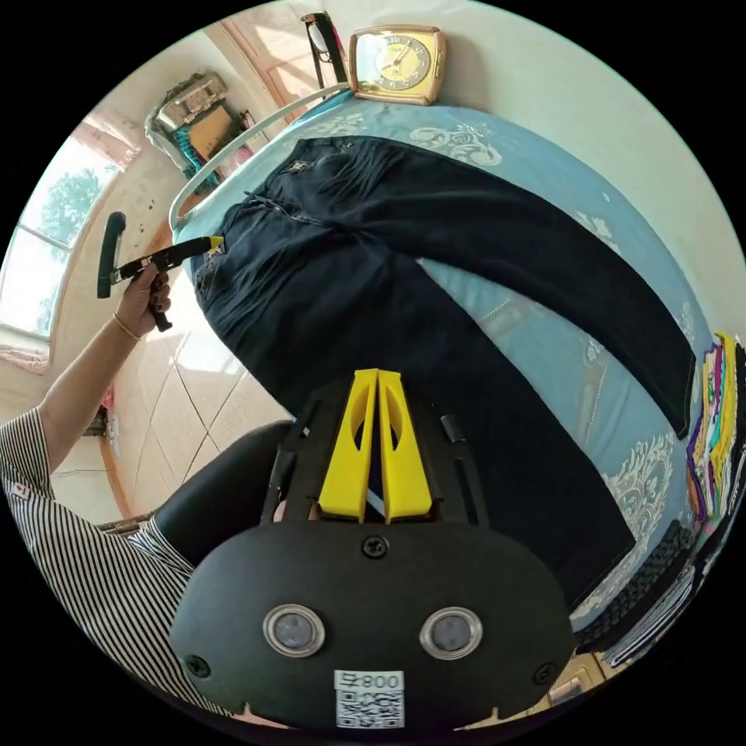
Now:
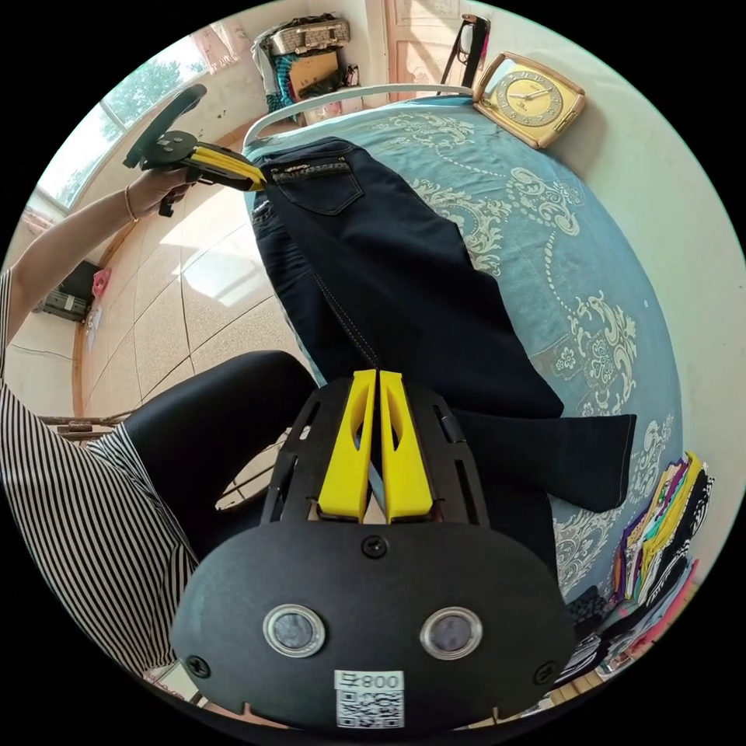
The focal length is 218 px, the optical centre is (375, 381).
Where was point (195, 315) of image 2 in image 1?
[200, 395]
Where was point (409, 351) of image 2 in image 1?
[363, 360]
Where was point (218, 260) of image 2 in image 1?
[203, 337]
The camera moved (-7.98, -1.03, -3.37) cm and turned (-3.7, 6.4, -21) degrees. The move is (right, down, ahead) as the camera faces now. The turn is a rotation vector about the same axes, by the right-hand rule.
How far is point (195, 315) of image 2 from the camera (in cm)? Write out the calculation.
Match in image 1: (200, 395)
Lens distortion: too large to triangulate
Depth by eye ≈ 96.7 cm
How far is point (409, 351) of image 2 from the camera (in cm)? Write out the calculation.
Match in image 1: (363, 360)
Lens distortion: small
With the camera's turn undone = (363, 360) rotated by (3.7, -6.4, 21) degrees = (350, 338)
Parallax in x = 350 - 409 = -59 px
Pixels from centre = 350 - 375 = -25 px
Depth = (focal length * move right - pixels from centre * move ahead) / parallax = (218 * (-7.98) - (-25) * (-3.37)) / (-59) = (-1739.64 - 84.25) / (-59) = -1823.89 / (-59) = 30.9 cm
